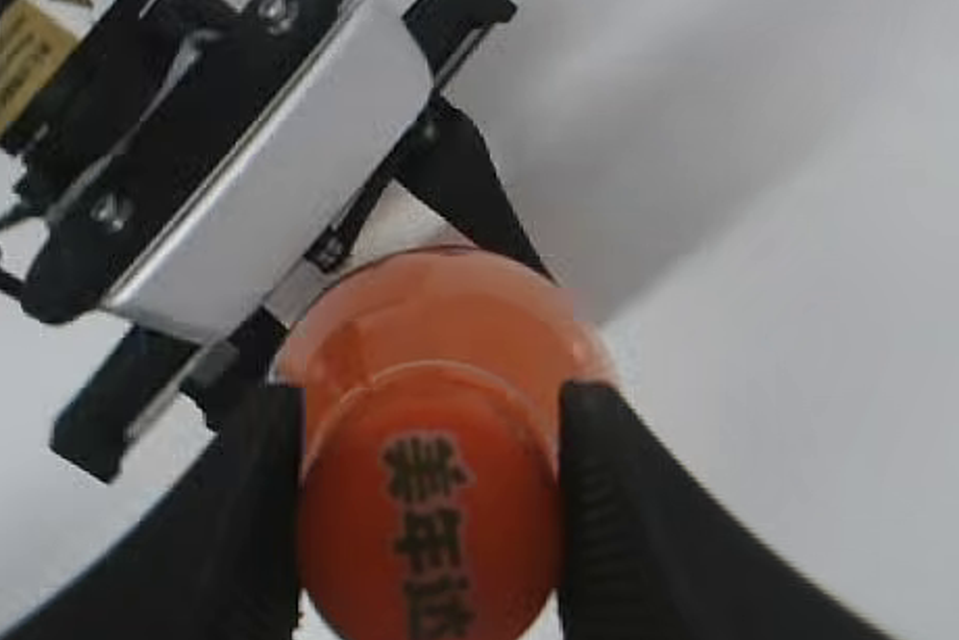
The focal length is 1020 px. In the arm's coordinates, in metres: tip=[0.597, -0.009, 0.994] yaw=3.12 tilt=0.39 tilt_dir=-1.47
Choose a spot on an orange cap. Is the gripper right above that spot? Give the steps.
Orange cap: at (430, 463)
Spot straight below the gripper: (434, 464)
Gap right in the image ≈ 0.000 m
Gap up in the image ≈ 0.004 m
Image right, in the arm's axes = (cos(yaw), sin(yaw)) = (cos(3.12), sin(3.12)) = (-1.000, 0.022)
Image up, in the arm's axes = (-sin(yaw), cos(yaw)) = (-0.022, -1.000)
Move = gap right × image right + gap up × image up = 0.000 × (-1.000, 0.022) + 0.004 × (-0.022, -1.000) = (0.000, -0.004) m
Target = tip + move = (0.597, -0.009) + (0.000, -0.004) = (0.597, -0.013) m
Distance to move = √(0.000² + (-0.004)²) = 0.004 m
Lined up (within 0.02 m)? 0.004 < 0.02, so yes
